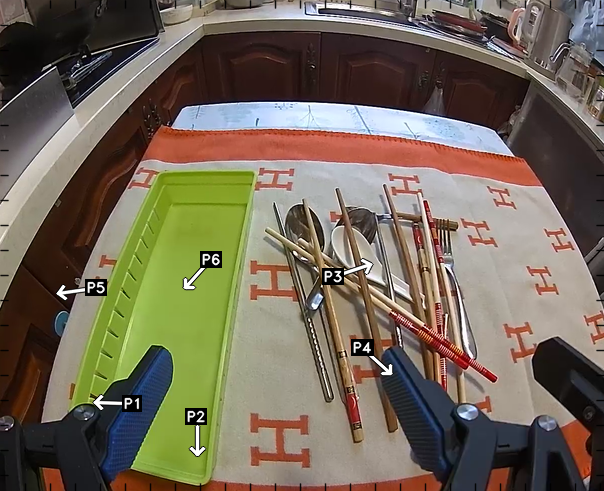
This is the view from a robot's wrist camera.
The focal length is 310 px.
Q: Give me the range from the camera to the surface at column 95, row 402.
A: Roughly 184 mm from the viewpoint.
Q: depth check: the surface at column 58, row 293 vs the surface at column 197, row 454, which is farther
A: That's the surface at column 58, row 293.
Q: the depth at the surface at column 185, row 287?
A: It's roughly 283 mm from the lens.
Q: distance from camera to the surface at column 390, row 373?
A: 105 mm or so.
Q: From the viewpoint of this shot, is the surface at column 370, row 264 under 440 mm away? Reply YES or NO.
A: YES
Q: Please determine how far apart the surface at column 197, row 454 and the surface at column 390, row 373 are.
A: Around 183 mm, point to point.
